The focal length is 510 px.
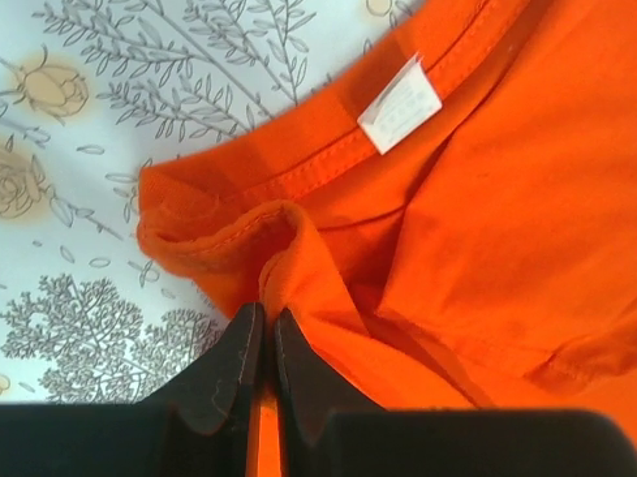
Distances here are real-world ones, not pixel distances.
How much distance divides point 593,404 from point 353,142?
0.198 meters

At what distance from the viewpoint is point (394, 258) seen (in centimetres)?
19.8

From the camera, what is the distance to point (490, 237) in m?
0.205

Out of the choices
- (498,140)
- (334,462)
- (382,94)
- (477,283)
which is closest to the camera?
(334,462)

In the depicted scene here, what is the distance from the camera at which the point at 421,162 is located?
18.5cm

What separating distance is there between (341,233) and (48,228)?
10.8 cm

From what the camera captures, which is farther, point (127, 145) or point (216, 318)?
point (216, 318)

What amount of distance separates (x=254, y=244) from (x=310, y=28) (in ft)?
0.239

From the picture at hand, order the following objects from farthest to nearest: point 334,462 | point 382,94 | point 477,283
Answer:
point 477,283
point 382,94
point 334,462

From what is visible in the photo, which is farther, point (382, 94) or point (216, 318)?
point (216, 318)

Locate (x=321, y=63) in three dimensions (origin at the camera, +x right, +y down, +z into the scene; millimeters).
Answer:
(1, -57, 170)

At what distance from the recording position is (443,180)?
0.190 m

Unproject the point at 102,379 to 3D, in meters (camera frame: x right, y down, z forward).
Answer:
(-0.095, 0.063, 0.216)

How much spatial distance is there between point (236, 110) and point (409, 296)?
94 millimetres

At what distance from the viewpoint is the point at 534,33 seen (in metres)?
0.169

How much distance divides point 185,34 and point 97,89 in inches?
1.32

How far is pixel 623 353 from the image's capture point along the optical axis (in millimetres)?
245

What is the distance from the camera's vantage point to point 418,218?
0.195 metres

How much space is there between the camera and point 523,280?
0.698ft

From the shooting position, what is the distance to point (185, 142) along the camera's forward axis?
0.568 ft

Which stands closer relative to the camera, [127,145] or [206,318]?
[127,145]

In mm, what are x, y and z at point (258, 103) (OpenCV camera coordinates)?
(-20, -45, 172)

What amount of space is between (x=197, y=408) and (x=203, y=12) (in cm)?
12.6
